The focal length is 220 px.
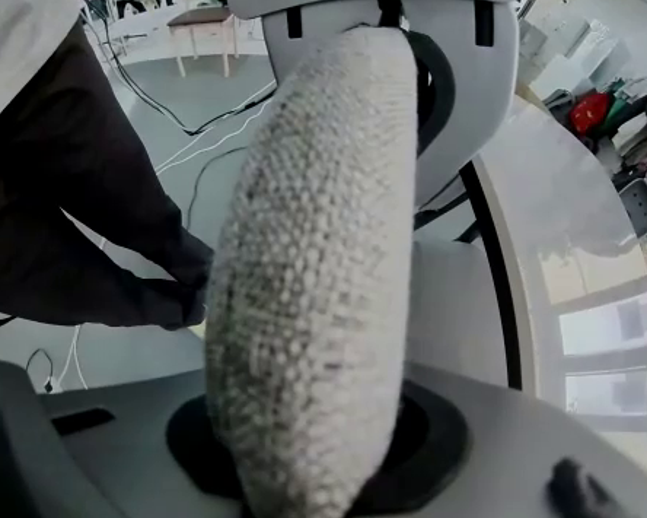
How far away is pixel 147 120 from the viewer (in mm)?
997

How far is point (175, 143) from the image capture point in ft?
3.203

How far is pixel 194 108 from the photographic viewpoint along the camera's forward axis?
106.3 centimetres

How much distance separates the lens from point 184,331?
732 mm

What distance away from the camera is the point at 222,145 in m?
0.999

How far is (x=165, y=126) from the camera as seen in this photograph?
100.1 cm

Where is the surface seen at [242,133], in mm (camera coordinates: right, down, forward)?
(-437, -670, 1035)

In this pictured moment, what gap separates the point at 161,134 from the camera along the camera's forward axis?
0.981 metres

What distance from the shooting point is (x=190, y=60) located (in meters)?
1.209

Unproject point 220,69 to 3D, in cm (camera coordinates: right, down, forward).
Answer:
(-76.2, -138.7, 120.4)

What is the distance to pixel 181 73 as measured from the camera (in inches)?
44.41

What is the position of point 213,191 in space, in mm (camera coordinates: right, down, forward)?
(-506, -303, 917)
